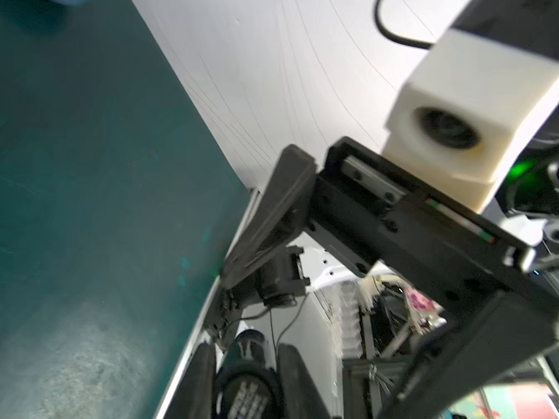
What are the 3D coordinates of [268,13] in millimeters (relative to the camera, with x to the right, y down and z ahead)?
(-24, -366, 547)

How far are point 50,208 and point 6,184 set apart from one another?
4.3 centimetres

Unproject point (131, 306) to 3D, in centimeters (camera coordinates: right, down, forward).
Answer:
(-18.3, 11.1, 32.5)

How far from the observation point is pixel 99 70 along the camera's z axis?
0.382 m

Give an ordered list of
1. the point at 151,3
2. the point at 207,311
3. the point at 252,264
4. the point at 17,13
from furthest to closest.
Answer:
the point at 151,3
the point at 207,311
the point at 17,13
the point at 252,264

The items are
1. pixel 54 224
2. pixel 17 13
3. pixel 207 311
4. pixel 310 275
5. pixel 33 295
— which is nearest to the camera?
pixel 33 295

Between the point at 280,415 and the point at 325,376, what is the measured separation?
2.656 feet

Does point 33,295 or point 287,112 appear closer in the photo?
point 33,295

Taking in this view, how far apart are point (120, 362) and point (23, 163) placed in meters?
0.223

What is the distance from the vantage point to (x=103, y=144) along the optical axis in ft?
1.154

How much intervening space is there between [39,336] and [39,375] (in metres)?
0.031

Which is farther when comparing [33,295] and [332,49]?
[332,49]

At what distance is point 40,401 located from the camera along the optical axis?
0.724 feet

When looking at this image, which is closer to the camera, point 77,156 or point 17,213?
point 17,213

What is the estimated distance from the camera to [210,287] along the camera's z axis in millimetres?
465

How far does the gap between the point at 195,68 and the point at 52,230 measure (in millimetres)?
469

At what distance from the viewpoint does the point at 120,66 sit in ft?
1.386

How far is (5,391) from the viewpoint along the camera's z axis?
20.3 centimetres

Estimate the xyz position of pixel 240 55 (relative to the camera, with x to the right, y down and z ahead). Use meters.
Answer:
(-0.086, -0.312, 0.588)

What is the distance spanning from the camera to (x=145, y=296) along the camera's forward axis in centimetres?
34.7

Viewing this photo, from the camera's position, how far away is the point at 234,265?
0.143 m

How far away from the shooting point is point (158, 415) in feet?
1.042

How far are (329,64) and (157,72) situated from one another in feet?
1.147
